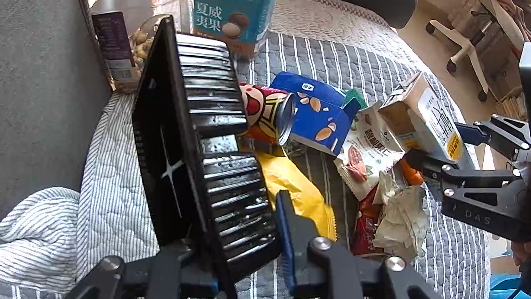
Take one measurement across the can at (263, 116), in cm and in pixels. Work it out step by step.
Physical size ~ 4.9 cm
Edges: (260, 140), (269, 87)
Apparent size = sqrt((269 - 260)**2 + (140 - 87)**2) = 54 px
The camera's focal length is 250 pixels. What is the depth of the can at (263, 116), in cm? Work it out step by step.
Distance = focal length * physical size / apparent size = 250 * 4.9 / 54 = 22.7 cm
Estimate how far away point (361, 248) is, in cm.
21.0
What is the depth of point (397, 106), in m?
0.176
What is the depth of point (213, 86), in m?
0.097
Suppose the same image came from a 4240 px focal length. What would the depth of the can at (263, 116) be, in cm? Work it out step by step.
Distance = focal length * physical size / apparent size = 4240 * 4.9 / 54 = 384.7 cm
